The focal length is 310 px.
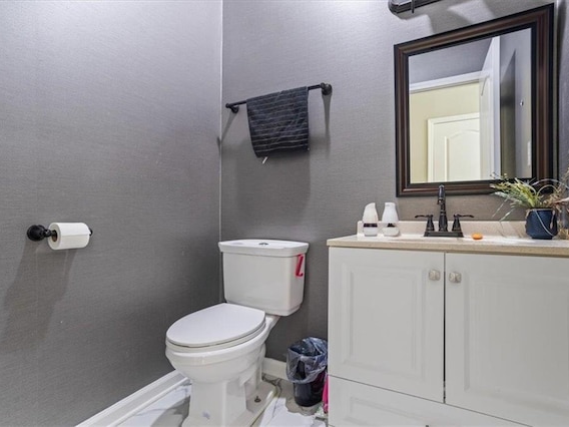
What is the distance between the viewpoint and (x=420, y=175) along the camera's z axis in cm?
150

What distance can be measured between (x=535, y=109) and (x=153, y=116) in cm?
170

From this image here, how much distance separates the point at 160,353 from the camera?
1600 mm

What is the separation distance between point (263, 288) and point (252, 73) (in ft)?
4.21

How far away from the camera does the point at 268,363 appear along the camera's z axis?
181 cm

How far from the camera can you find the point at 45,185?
3.68ft

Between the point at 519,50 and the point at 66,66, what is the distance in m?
1.85

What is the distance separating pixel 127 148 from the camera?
1.42 meters

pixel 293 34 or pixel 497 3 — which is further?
pixel 293 34

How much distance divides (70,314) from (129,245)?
360mm

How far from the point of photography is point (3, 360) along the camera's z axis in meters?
1.01

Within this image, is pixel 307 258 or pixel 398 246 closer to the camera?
pixel 398 246

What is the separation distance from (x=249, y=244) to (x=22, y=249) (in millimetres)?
961

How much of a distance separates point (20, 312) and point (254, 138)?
1.31 metres

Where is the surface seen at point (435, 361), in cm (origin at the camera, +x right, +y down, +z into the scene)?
(49, 48, 105)

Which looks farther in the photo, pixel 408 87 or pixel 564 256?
pixel 408 87

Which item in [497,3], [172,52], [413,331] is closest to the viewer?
[413,331]

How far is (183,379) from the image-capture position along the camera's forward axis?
1.72m

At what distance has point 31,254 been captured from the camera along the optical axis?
108 centimetres

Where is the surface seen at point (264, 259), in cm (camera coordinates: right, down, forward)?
(-10, 23, 158)

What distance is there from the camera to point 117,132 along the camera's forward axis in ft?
4.52

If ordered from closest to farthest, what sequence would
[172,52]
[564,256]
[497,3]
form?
[564,256], [497,3], [172,52]

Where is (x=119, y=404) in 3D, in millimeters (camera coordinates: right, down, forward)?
(-736, 851, 1364)
